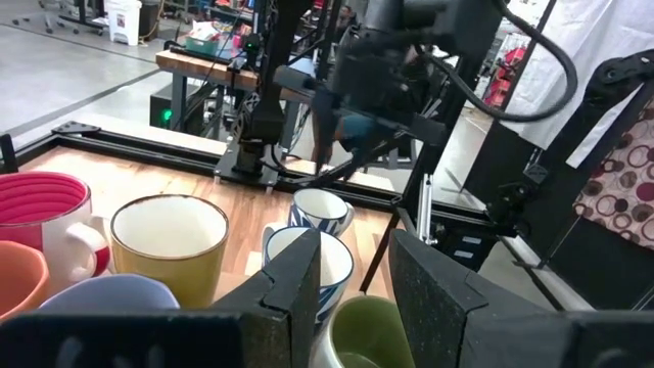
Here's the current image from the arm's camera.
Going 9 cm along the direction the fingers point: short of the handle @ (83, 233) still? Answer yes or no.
Yes.
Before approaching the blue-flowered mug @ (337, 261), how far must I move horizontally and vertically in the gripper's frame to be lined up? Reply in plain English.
The sideways and vertical offset from the gripper's axis to the blue-flowered mug @ (337, 261) is 0.3 cm to the left and 11.7 cm down.
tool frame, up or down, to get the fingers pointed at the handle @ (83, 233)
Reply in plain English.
In gripper coordinates, the vertical direction toward the handle @ (83, 233) is down.
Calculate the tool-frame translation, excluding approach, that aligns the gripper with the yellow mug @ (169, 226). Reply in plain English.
The alignment correction needed for the yellow mug @ (169, 226) in the end effector's frame is 15.9 cm to the left and 8.3 cm down.
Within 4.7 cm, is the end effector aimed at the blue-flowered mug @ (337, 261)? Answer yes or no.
No.
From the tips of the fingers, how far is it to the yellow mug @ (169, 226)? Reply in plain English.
Measured from the fingertips, the yellow mug @ (169, 226) is 25.2 cm away.
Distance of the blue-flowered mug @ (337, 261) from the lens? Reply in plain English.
From the viewpoint of this photo, the blue-flowered mug @ (337, 261) is 31.2 cm away.
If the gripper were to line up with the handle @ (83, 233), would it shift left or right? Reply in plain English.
To reach the handle @ (83, 233), the hand has to go left.
